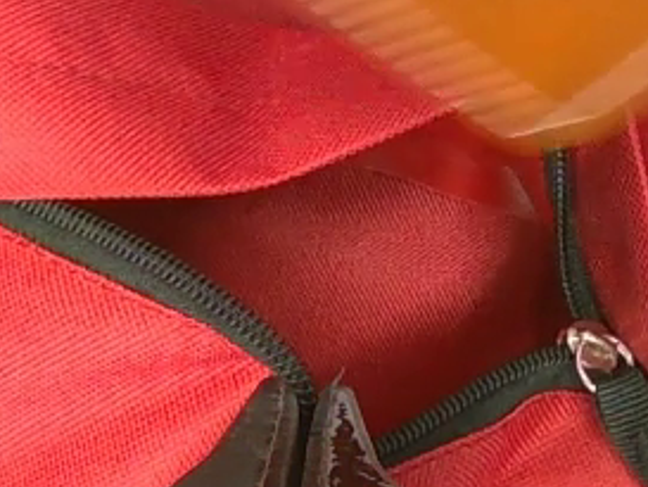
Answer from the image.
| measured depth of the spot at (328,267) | 18 centimetres |
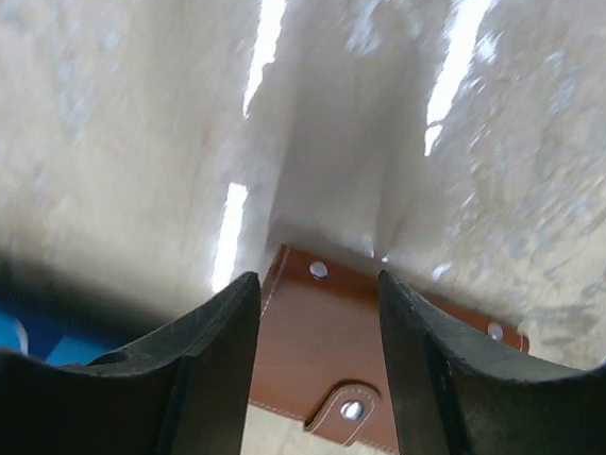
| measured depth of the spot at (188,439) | 7 centimetres |
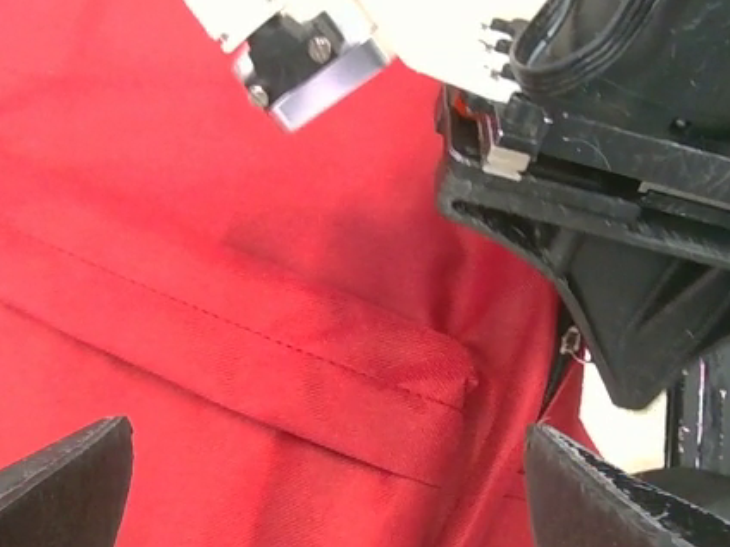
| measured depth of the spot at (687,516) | 9 centimetres |
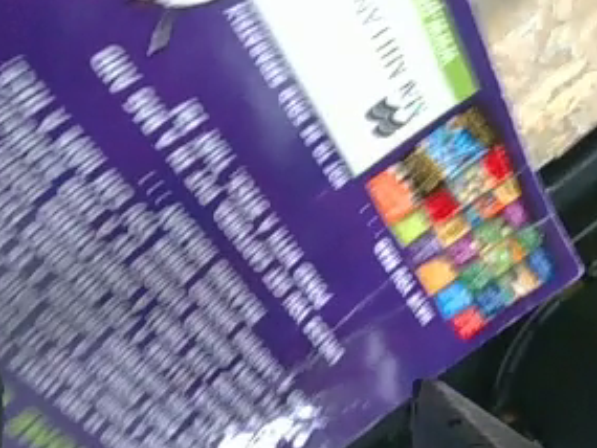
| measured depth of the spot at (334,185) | 16 centimetres |
